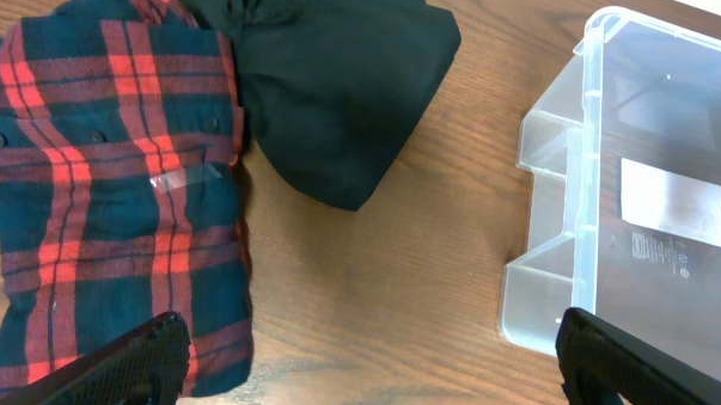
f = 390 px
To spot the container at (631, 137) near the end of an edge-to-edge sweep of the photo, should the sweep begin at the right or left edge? Left
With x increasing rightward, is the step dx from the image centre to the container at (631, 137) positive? Yes
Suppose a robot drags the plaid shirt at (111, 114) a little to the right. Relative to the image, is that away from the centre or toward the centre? Toward the centre
